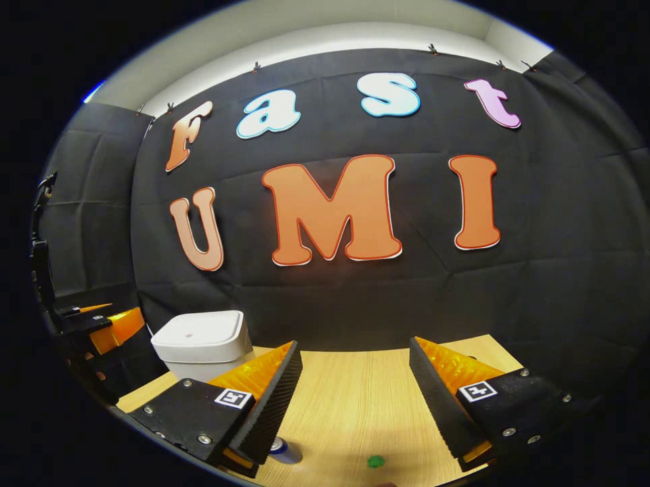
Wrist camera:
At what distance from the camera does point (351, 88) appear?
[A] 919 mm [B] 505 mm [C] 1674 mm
[B]
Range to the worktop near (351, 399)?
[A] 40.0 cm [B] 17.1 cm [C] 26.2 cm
[A]
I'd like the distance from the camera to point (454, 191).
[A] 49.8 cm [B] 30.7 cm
[A]
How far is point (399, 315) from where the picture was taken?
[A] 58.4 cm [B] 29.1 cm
[A]
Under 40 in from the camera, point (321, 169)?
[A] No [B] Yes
[B]
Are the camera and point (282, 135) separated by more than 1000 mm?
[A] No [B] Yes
[A]
